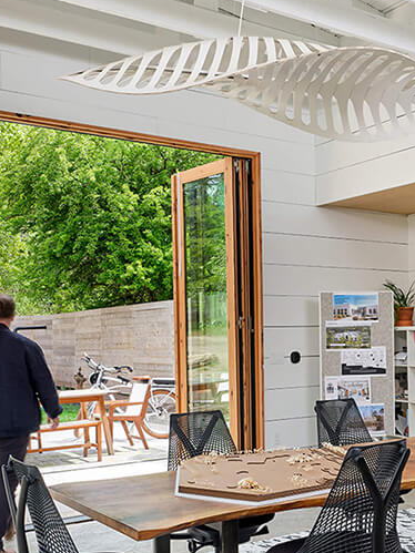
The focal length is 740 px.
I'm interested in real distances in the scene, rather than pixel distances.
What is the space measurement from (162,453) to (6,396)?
4225mm

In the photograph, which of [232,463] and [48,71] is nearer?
[232,463]

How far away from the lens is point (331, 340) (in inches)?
253

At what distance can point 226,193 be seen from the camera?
21.2 feet

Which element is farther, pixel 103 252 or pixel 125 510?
pixel 103 252

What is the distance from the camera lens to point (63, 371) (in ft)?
40.1

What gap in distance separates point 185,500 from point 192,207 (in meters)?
4.22

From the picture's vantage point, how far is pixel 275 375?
6461mm

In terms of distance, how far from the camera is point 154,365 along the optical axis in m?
11.3

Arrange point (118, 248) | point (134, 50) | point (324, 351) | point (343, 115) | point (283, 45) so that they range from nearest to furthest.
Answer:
point (283, 45) < point (343, 115) < point (134, 50) < point (324, 351) < point (118, 248)

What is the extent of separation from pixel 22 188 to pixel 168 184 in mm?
2505

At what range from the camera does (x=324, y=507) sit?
264 cm

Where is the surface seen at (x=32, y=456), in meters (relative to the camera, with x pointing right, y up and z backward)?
(-1.94, -2.00, -8.31)

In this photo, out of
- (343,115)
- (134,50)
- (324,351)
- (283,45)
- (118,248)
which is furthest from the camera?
(118,248)

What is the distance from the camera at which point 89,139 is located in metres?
13.2

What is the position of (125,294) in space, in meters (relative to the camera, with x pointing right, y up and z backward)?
(-1.43, -0.32, -13.16)

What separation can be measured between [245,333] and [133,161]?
25.3ft

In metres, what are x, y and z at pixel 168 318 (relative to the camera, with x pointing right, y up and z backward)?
(-0.60, -0.65, -11.36)

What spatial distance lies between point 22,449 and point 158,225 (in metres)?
8.93

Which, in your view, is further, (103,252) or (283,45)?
(103,252)

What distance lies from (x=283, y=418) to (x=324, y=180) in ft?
7.06

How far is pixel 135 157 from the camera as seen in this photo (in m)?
13.4

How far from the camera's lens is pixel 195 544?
3.44 m
